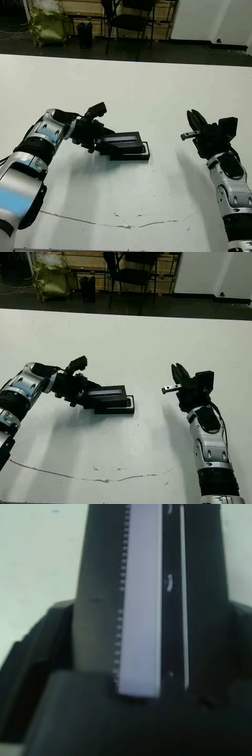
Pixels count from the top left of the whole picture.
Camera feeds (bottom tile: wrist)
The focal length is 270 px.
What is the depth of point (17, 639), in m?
0.129
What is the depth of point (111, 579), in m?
0.100
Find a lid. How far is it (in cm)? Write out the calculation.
Location: (154, 585)
Edges: (79, 579), (226, 591)
Apparent size = sqrt((226 - 79)^2 + (591 - 579)^2) = 147 px
True size ≈ 5.5 cm
Depth = focal length * true size / apparent size = 270 * 5.5 / 147 = 10.1 cm
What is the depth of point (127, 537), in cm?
10.8
